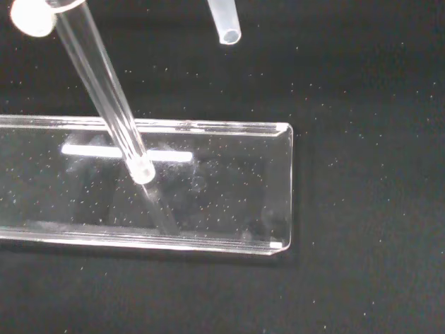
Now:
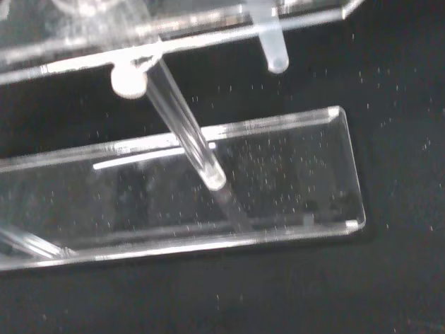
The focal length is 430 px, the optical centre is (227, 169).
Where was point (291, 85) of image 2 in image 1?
[246, 94]
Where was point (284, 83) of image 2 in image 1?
[239, 91]
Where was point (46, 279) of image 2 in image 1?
out of view
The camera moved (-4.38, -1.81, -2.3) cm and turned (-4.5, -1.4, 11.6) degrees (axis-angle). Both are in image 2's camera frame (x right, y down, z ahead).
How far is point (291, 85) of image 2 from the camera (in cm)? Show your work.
Match in image 1: (246, 94)
Lens distortion: small
Without the rotation = (246, 94) rotated by (4.5, 1.4, -11.6) degrees = (238, 55)
Shift in x = 238 − 291 = -53 px
Pixels from centre = 238 − 227 = 11 px
Depth = (focal length × move right − pixels from centre × move ahead) / shift = (430 × (-4.38) − 11 × (-2.3)) / (-53) = (-1883.4 − (-25.3)) / (-53) = -1858.1 / (-53) = 35.1 cm
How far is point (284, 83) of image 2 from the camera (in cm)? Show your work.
Match in image 1: (239, 91)
Lens distortion: small
Without the rotation = (239, 91) rotated by (4.5, 1.4, -11.6) degrees = (230, 54)
Shift in x = 230 − 284 = -54 px
Pixels from centre = 230 − 227 = 3 px
Depth = (focal length × move right − pixels from centre × move ahead) / shift = (430 × (-4.38) − 3 × (-2.3)) / (-54) = (-1883.4 − (-6.9)) / (-54) = -1876.5 / (-54) = 34.8 cm
